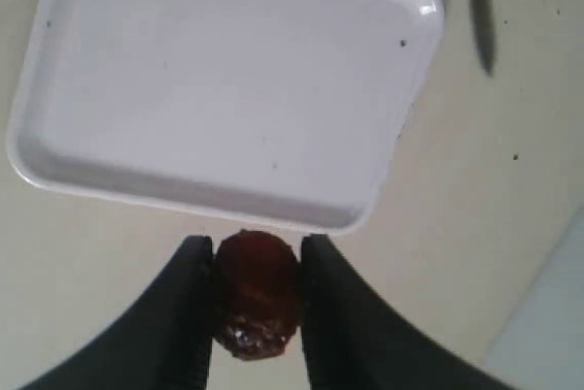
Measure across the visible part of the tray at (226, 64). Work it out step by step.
Physical size ≈ 26.6 cm
Edge pixels: (34, 25), (412, 100)
Apparent size = √((412 − 34)² + (100 − 25)²) = 385 px
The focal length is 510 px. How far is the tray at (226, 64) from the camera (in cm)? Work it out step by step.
Distance = focal length × physical size ÷ apparent size = 510 × 26.6 ÷ 385 = 35.2 cm
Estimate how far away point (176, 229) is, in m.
0.352
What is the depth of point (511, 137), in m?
0.438
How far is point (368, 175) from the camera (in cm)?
39.5
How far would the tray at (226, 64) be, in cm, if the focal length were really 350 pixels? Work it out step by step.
Distance = focal length × physical size ÷ apparent size = 350 × 26.6 ÷ 385 = 24.2 cm
